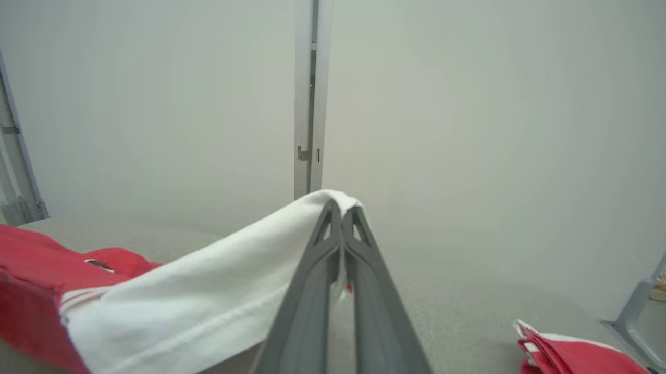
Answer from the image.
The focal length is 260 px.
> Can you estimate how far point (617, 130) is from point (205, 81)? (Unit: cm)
approximately 102.4 centimetres
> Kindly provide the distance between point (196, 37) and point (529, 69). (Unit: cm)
approximately 81.2 centimetres
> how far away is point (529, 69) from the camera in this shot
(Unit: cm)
approximately 56.6 centimetres
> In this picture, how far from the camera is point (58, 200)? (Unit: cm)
approximately 88.9 centimetres
